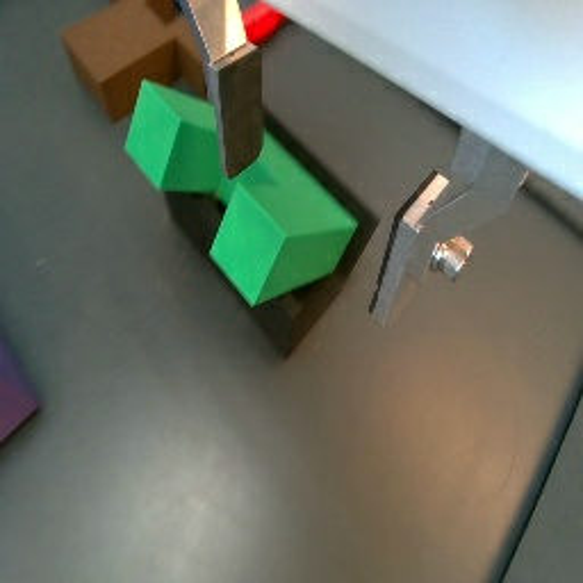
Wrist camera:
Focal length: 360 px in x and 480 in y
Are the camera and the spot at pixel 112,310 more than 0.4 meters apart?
no
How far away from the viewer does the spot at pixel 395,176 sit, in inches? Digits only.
11.7
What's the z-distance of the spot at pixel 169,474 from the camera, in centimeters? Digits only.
19.9
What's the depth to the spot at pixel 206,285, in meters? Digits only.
0.245
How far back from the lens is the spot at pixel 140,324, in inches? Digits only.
9.1
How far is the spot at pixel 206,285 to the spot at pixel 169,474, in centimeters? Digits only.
9.3
